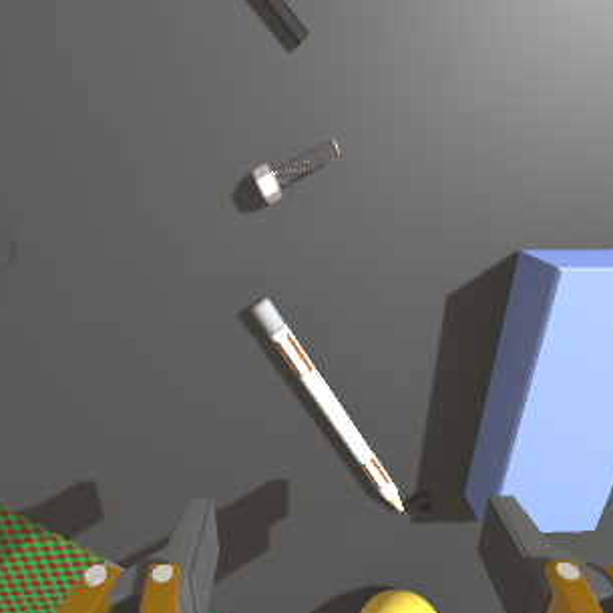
1. Okay, the pencil at (324,398) versus the bolt at (292,169): which one's closer to the camera? Use a full sentence.
Checking the pencil at (324,398) against the bolt at (292,169), the one with less depth is the bolt.
2. Of the two, the point at (55,17) and the point at (449,306), which is closest to the camera? Use a full sentence.
Between the point at (449,306) and the point at (55,17), the nearer to the camera turns out to be the point at (55,17).
3. Tell me how far into the scene the block at (575,378) sits, measured from the camera. (Unit: metres) Use a full sentence.
The range from the camera to the block at (575,378) is 0.158 meters.
4. how far away is the block at (575,378) from the bolt at (292,169)
(Unit: metres) Use a full sentence.
The distance of the bolt at (292,169) from the block at (575,378) is about 0.116 meters.
5. What's the spatial distance between the pencil at (324,398) and the point at (55,17)? (Unit: metres) Use a full sentence.
The vector from the pencil at (324,398) to the point at (55,17) has a length of 0.141 meters.
6. Can you tell how far the point at (206,294) is from the camera? (Unit: metres) Use a full sentence.
The distance from the camera to the point at (206,294) is 0.168 meters.
7. Looking at this photo, what's the depth of the point at (489,123)? (Unit: metres) Use a full sentence.
Measured from the camera, the point at (489,123) is 0.158 meters away.
